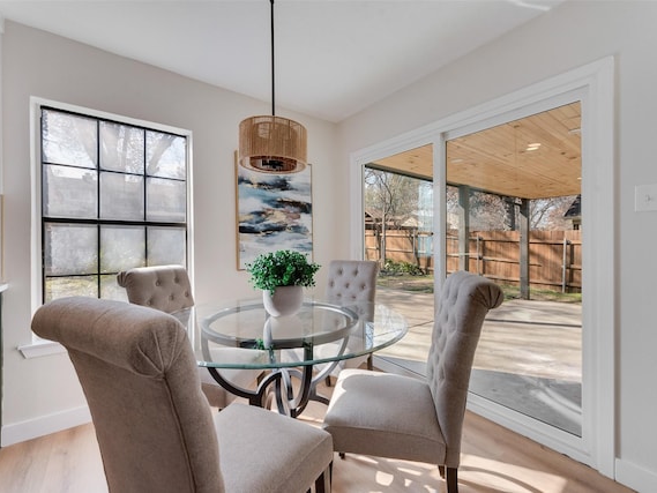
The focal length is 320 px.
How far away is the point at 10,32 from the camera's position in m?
1.95

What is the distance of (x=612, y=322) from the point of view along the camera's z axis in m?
1.64

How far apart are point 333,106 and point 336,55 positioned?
846 millimetres

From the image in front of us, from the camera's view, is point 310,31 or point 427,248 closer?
point 310,31

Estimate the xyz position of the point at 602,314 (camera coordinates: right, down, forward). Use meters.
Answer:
(1.42, 0.35, 1.68)

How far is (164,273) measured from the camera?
2150 mm

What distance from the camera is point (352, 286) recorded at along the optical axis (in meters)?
2.61

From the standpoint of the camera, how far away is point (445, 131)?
2.46m

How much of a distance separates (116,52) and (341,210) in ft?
7.44

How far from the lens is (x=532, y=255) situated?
210 cm

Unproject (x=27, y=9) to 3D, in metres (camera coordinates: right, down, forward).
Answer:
(-1.75, -1.37, 1.87)

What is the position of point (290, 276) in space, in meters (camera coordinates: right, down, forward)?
(-0.21, 0.16, 1.77)

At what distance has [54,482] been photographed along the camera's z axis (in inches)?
64.6

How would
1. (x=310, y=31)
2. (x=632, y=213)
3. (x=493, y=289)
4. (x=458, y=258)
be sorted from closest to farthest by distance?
1. (x=493, y=289)
2. (x=632, y=213)
3. (x=310, y=31)
4. (x=458, y=258)

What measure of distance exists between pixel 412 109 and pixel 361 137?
2.16 feet

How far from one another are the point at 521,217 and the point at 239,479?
214 centimetres

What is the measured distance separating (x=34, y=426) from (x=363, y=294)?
228cm

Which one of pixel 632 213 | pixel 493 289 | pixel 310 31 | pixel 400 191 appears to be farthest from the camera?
pixel 400 191

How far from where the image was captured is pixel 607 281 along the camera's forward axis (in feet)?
5.44

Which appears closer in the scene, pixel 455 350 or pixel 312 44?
pixel 455 350

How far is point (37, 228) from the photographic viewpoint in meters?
2.09

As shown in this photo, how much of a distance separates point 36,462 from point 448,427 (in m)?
2.20

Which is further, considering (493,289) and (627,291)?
(627,291)
